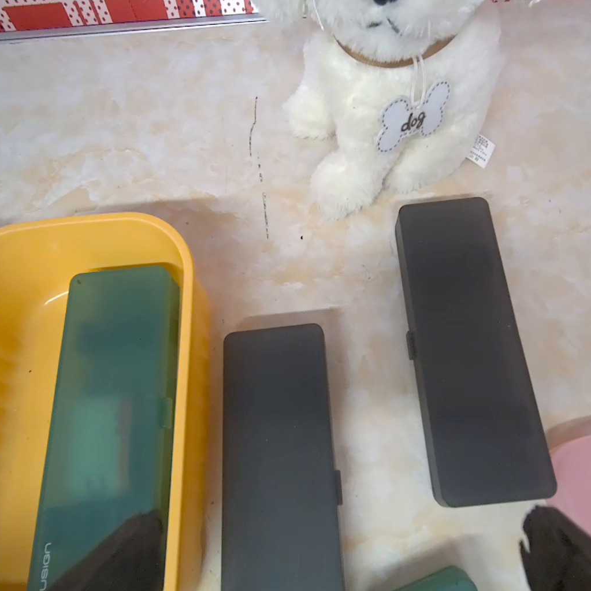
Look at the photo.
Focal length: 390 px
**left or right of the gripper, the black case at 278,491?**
Left.

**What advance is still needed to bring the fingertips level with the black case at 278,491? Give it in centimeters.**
Looks like 10.2 cm.

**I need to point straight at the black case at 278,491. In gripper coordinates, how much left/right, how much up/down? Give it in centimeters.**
Shift 3.8 cm left and 10.0 cm down.

